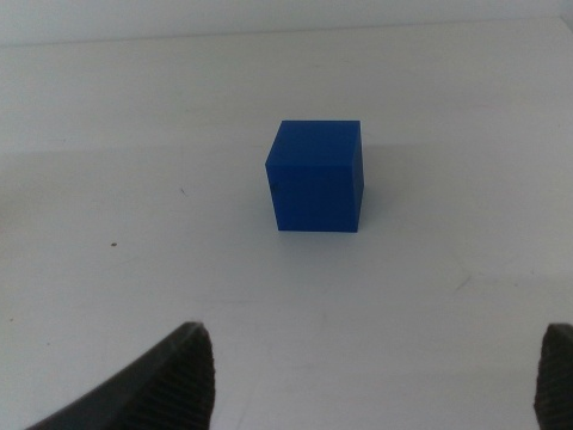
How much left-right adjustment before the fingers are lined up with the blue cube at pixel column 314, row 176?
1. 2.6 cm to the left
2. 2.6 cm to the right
1
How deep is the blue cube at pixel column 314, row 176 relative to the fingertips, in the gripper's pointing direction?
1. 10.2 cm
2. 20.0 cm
2
